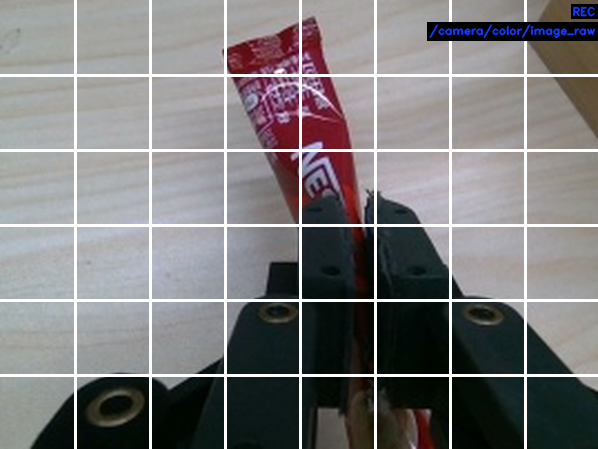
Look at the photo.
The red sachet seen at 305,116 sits eleven centimetres from the camera.
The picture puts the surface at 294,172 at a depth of eleven centimetres.
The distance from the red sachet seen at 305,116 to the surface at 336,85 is eight centimetres.
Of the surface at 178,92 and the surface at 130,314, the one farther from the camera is the surface at 178,92.
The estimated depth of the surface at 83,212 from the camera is fifteen centimetres.
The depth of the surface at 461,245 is fifteen centimetres.
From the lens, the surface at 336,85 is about eighteen centimetres away.
